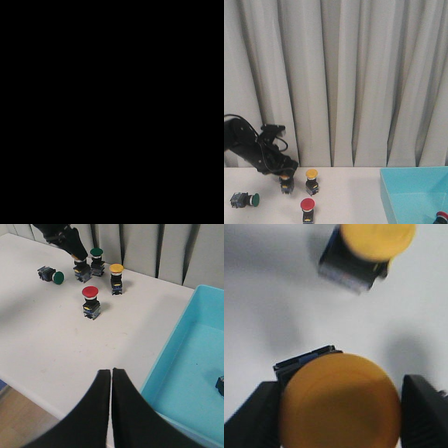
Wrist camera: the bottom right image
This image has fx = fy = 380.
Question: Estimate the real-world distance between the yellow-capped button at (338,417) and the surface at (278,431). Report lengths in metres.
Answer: 0.017 m

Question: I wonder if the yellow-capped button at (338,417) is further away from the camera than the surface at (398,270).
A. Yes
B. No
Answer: B

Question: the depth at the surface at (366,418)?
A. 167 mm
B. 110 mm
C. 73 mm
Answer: B

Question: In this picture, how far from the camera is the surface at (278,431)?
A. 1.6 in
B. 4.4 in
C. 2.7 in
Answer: B

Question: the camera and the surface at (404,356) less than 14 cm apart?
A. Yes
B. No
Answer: B

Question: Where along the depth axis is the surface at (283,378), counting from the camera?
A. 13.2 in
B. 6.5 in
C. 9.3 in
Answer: B

